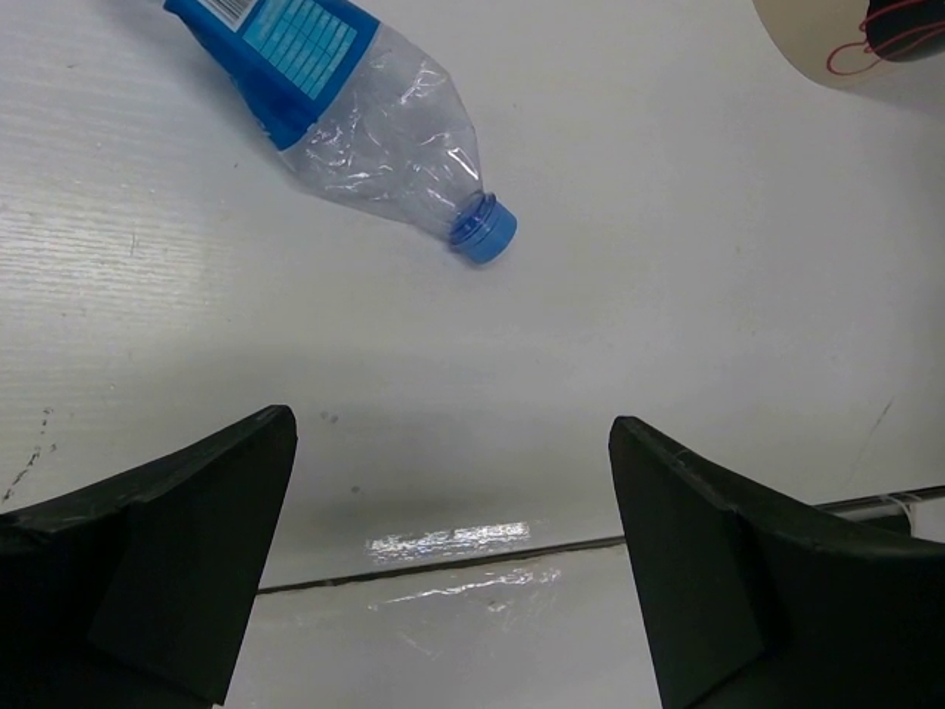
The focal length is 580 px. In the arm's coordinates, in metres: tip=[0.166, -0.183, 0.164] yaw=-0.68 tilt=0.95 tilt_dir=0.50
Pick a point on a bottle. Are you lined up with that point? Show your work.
Bottle: at (362, 114)
Spot straight below the gripper: (314, 383)
Error right in the image ≈ 0.010 m
Error up in the image ≈ 0.117 m
Image right, in the arm's axes = (cos(yaw), sin(yaw)) = (cos(-0.68), sin(-0.68)) = (0.778, -0.629)
Image up, in the arm's axes = (-sin(yaw), cos(yaw)) = (0.629, 0.778)
Move = error right × image right + error up × image up = 0.010 × (0.778, -0.629) + 0.117 × (0.629, 0.778) = (0.081, 0.085) m
New position = tip + move = (0.166, -0.183) + (0.081, 0.085) = (0.247, -0.098) m
Length of the move = √(0.081² + 0.085²) = 0.117 m
Lined up (within 0.02 m)? 0.117 ≥ 0.02, so no
